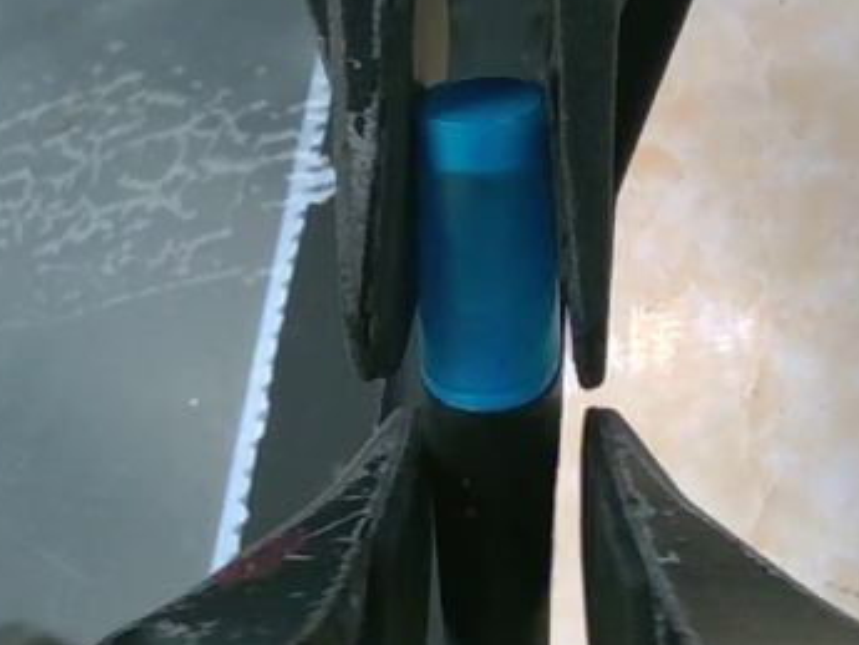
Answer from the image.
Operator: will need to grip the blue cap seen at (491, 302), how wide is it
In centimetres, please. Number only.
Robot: 1.4
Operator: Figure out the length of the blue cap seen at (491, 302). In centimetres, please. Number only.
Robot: 3.6
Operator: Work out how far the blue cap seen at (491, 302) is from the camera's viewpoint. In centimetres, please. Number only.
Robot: 11.4
